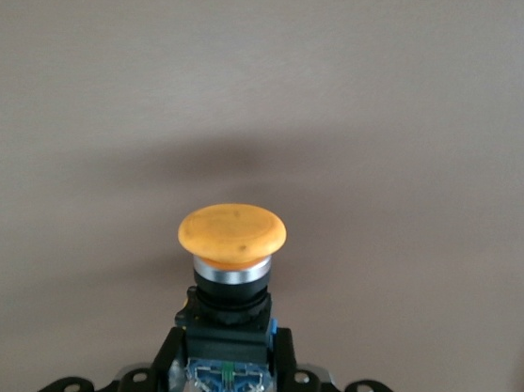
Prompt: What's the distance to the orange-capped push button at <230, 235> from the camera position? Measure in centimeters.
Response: 13.2 centimeters

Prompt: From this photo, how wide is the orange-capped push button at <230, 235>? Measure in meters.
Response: 0.040 meters

